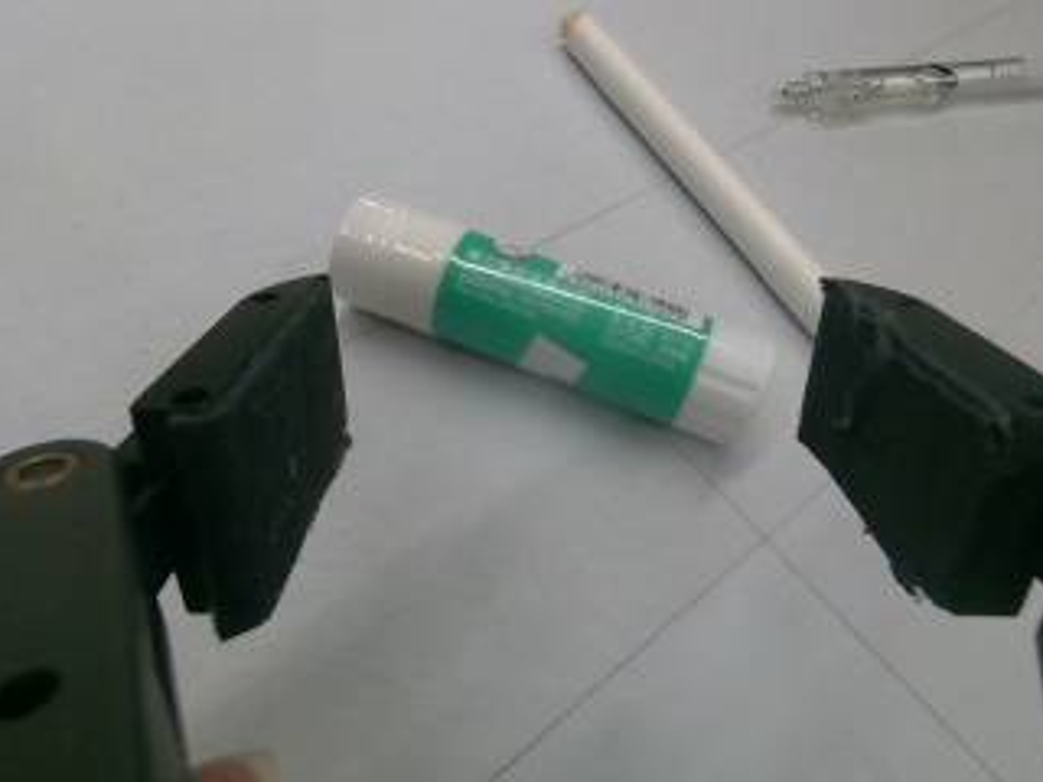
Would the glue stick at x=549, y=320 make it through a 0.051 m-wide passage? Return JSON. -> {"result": true}
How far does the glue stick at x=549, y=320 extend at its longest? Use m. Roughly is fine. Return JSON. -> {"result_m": 0.09}
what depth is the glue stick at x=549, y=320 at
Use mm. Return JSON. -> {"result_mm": 147}
